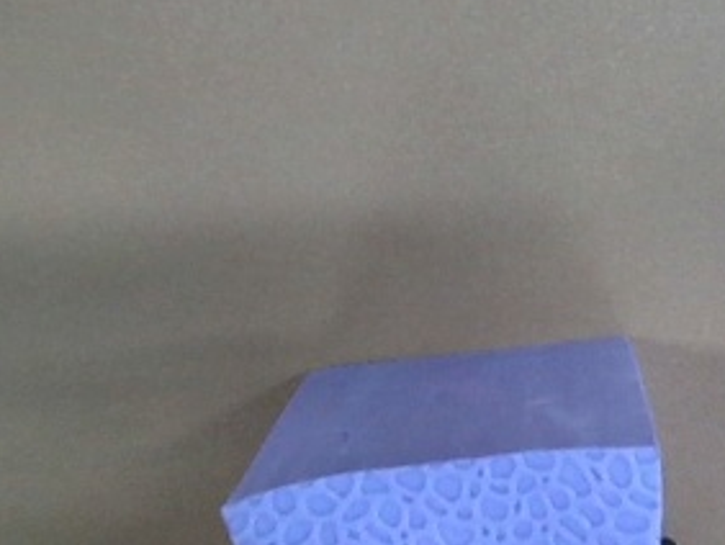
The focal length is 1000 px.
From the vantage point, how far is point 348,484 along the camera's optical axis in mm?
134

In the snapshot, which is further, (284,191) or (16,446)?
(16,446)

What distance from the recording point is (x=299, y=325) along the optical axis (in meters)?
0.194

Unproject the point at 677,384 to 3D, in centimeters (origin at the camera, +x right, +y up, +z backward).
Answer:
(6.0, -2.1, -18.4)

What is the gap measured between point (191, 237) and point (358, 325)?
0.035 meters

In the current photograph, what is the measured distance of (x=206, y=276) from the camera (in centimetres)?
19.5

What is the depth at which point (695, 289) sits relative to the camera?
0.179 metres

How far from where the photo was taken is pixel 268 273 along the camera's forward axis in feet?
0.632

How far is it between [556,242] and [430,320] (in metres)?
0.028

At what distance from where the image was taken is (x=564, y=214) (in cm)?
18.0

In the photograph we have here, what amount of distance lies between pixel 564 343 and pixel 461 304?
0.068 ft

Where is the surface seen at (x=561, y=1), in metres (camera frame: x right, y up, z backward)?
(0.035, 0.049, -0.173)

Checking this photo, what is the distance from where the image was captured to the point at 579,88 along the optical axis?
0.576 feet

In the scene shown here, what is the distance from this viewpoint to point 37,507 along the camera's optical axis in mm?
213

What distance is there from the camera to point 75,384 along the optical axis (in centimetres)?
20.5

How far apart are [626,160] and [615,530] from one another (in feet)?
0.241

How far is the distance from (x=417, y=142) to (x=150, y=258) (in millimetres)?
55

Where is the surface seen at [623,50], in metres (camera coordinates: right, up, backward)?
(0.047, 0.040, -0.173)

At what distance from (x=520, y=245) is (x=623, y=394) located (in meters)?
0.042

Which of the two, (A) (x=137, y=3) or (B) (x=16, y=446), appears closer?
(A) (x=137, y=3)
